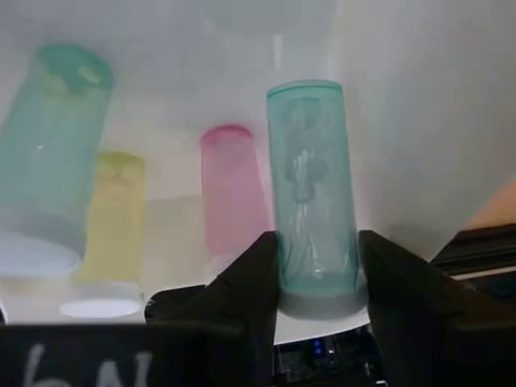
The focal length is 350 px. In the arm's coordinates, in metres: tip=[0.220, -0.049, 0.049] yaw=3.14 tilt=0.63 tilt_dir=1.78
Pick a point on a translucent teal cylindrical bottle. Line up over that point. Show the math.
Translucent teal cylindrical bottle: at (313, 194)
Spot straight below the gripper: (286, 109)
Error right in the image ≈ -0.002 m
Error up in the image ≈ 0.022 m (measured parallel to the ground, though from here the point appears below the landing spot)
Image right, in the arm's axes = (cos(yaw), sin(yaw)) = (cos(3.14), sin(3.14)) = (-1.000, 0.002)
Image up, in the arm's axes = (-sin(yaw), cos(yaw)) = (-0.002, -1.000)
Move = error right × image right + error up × image up = -0.002 × (-1.000, 0.002) + 0.022 × (-0.002, -1.000) = (0.002, -0.022) m
Goal = tip + move = (0.220, -0.049) + (0.002, -0.022) = (0.222, -0.071) m
Length of the move = √(0.002² + (-0.022)²) = 0.022 m
Lined up before the move (within 0.02 m)? 0.022 ≥ 0.02, so no
